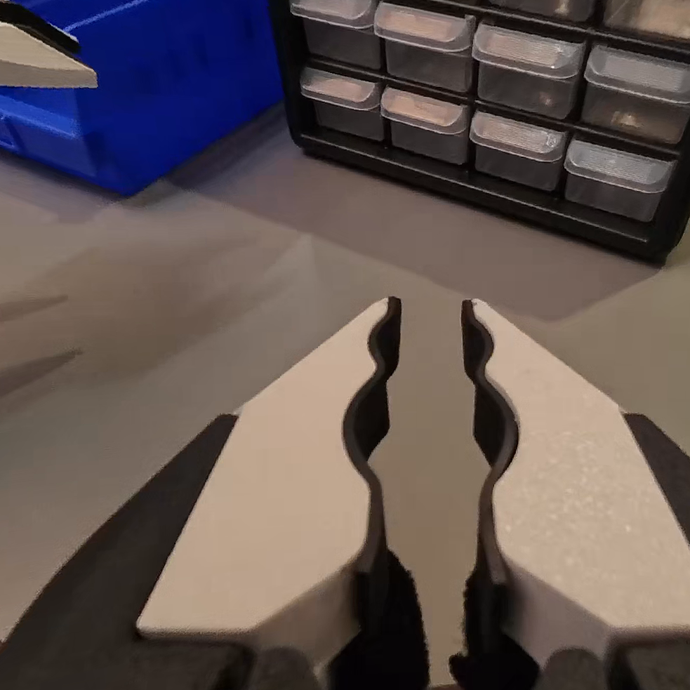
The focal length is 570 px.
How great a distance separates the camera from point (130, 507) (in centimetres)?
8.3

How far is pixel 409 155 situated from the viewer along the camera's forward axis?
372 millimetres

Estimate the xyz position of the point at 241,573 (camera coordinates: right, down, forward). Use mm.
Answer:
(-12, 28, 72)

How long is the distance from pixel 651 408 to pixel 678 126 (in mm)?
143

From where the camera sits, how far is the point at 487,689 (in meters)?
0.178

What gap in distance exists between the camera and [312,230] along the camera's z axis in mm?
358

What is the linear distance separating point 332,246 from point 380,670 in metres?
0.231

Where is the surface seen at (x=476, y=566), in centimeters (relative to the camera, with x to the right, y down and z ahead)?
(5.1, 8.3, 20.3)

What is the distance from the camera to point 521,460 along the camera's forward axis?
8.2cm

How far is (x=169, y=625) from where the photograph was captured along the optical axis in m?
0.067

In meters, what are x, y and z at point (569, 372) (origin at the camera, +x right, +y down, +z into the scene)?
(0.042, 0.005, 0.099)

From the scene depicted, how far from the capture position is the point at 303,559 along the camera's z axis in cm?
7.2

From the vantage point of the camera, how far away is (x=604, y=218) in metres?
0.311

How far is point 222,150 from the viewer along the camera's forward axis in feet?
1.411

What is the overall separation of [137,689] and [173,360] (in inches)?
9.55
